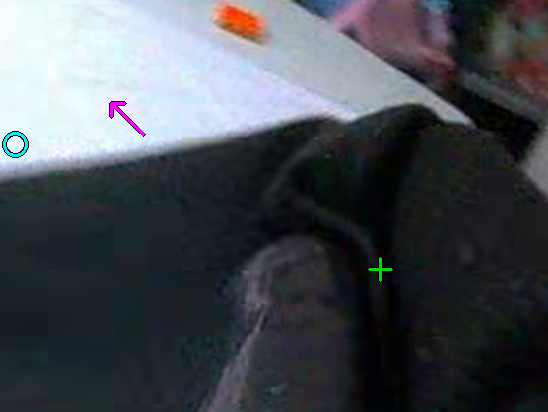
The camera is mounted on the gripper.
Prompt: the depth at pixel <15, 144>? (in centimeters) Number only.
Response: 47.4

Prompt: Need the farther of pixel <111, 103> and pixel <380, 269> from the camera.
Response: pixel <111, 103>

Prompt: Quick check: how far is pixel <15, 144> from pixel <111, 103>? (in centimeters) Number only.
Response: 9.4

